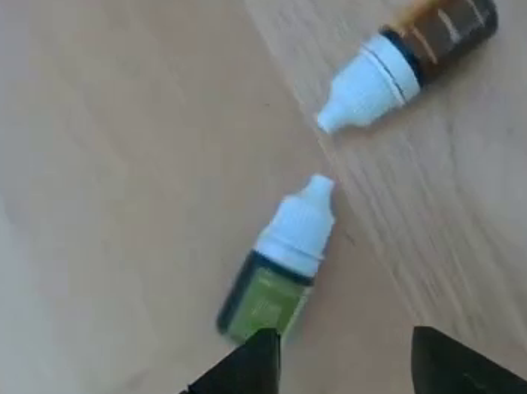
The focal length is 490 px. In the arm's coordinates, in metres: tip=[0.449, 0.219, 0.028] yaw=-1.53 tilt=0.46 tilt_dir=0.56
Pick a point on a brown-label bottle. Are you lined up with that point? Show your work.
Brown-label bottle: pixel (446, 23)
Where the gripper would land: (357, 332)
Offset right in the image ~ 0.024 m
Offset up in the image ~ 0.075 m
Image right, in the arm's axes = (cos(yaw), sin(yaw)) = (cos(-1.53), sin(-1.53)) = (0.041, -0.999)
Image up, in the arm's axes = (-sin(yaw), cos(yaw)) = (0.999, 0.041)
Move = offset right * image right + offset up * image up = 0.024 * (0.041, -0.999) + 0.075 * (0.999, 0.041) = (0.076, -0.021) m
New position = tip + move = (0.449, 0.219) + (0.076, -0.021) = (0.525, 0.198) m
Distance to move = sqrt(0.076**2 + (-0.021)**2) = 0.079 m
Lined up (within 0.02 m)? 0.079 >= 0.02, so no
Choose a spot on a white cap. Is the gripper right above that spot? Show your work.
White cap: pixel (291, 241)
Where the gripper would land: (357, 332)
Offset right in the image ~ -0.014 m
Offset up in the image ~ 0.024 m
Image right, in the arm's axes = (cos(yaw), sin(yaw)) = (cos(-1.53), sin(-1.53)) = (0.041, -0.999)
Image up, in the arm's axes = (-sin(yaw), cos(yaw)) = (0.999, 0.041)
Move = offset right * image right + offset up * image up = -0.014 * (0.041, -0.999) + 0.024 * (0.999, 0.041) = (0.023, 0.015) m
New position = tip + move = (0.449, 0.219) + (0.023, 0.015) = (0.472, 0.234) m
Distance to move = sqrt(0.023**2 + 0.015**2) = 0.027 m
Lined up (within 0.02 m)? 0.027 >= 0.02, so no
